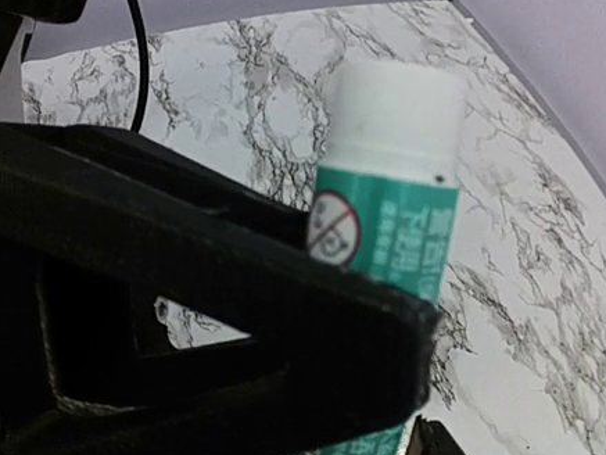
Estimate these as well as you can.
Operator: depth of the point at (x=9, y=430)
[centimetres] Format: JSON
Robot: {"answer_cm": 6.1}
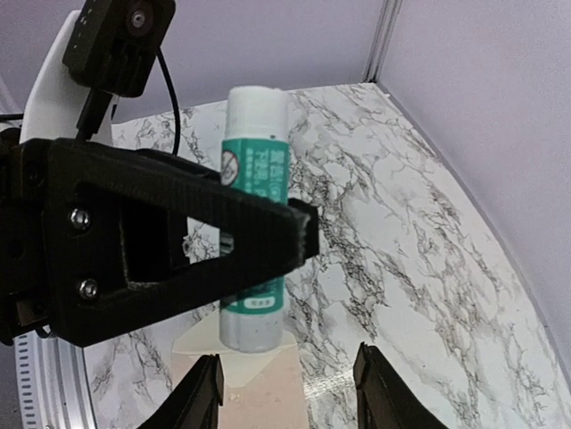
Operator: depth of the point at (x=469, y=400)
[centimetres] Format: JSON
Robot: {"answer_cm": 32.2}
